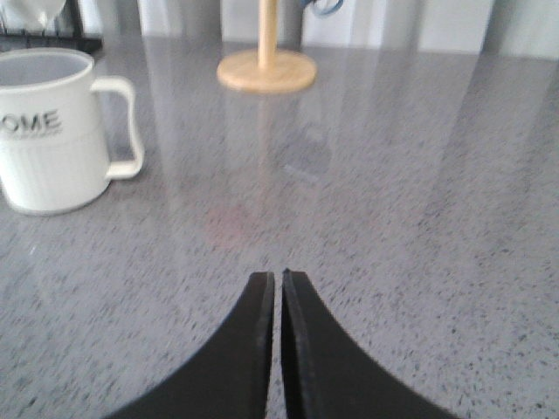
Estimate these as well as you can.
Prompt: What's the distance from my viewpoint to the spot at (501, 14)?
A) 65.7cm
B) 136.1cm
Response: A)

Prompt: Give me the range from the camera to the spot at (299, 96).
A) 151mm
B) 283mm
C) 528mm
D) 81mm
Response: C)

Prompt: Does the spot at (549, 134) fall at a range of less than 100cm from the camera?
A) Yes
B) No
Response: A)

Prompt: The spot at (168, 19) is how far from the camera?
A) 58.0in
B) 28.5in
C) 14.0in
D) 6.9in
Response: B)

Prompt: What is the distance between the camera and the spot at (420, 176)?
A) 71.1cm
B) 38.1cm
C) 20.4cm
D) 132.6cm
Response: B)

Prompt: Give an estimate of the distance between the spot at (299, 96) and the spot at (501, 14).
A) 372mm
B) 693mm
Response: A)

